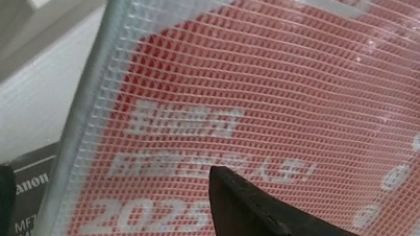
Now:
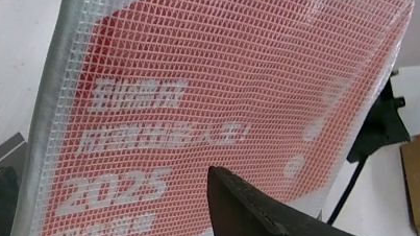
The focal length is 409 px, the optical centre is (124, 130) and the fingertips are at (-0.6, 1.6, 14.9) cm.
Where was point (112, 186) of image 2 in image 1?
[144, 212]
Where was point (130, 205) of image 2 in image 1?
[163, 234]
